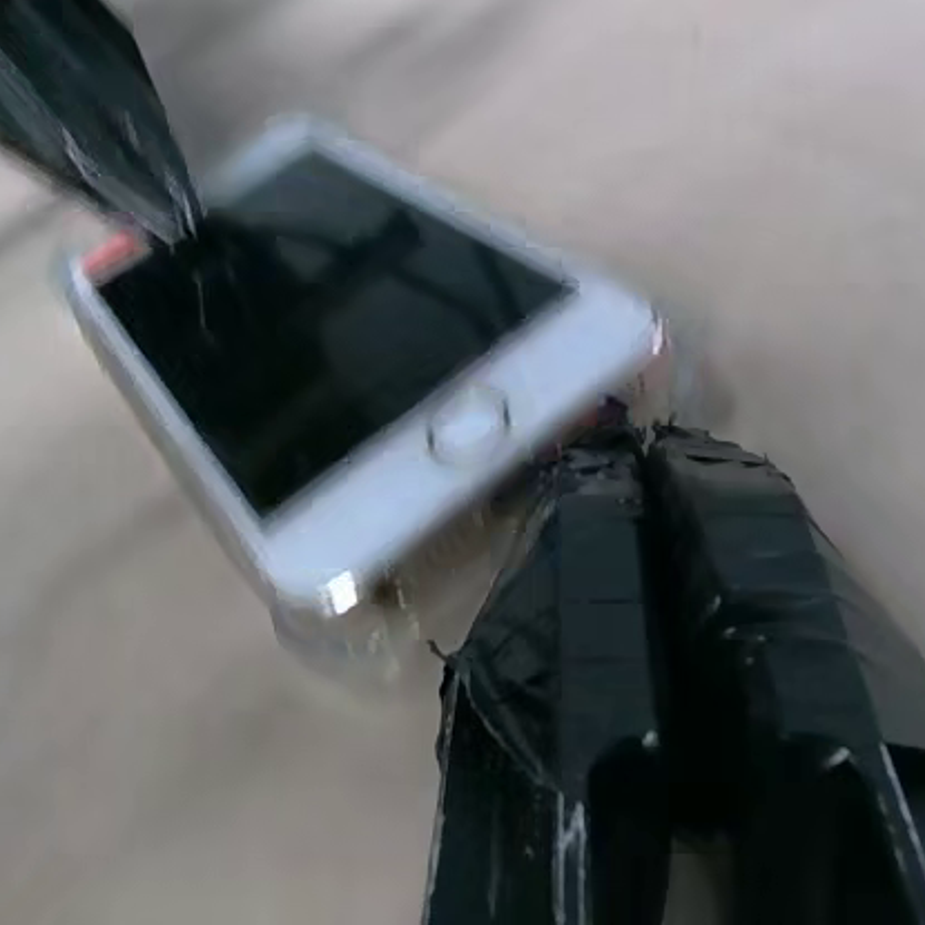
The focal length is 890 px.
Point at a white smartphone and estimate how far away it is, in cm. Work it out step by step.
Position in the image: (420, 355)
Endpoints: (175, 464), (475, 215)
Size in the image = sqrt((475 - 175)^2 + (464 - 215)^2) = 390 px
Real size ≈ 5.5 cm
Distance from the camera = focal length * real size / size in the image = 890 * 5.5 / 390 = 12.6 cm
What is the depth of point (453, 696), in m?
0.066
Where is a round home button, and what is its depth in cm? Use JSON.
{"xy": [469, 424], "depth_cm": 10.4}
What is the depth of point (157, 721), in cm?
10.0
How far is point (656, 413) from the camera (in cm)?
11.1
